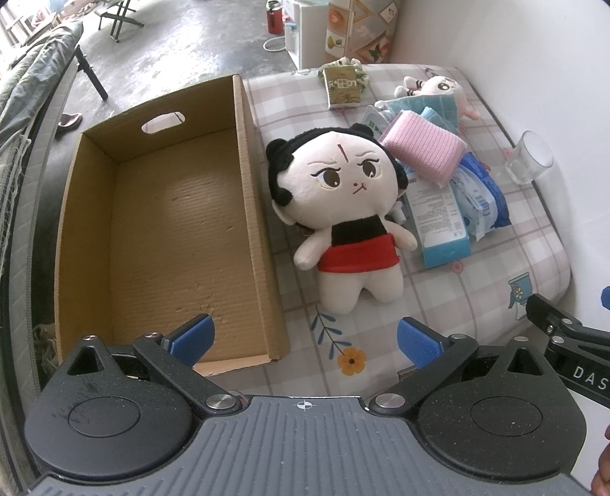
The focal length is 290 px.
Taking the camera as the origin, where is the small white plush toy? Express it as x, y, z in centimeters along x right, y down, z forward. 22.3, -27.6, 38.8
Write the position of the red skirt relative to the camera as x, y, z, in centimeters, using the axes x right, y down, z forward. 5.5, 0.4, 30.1
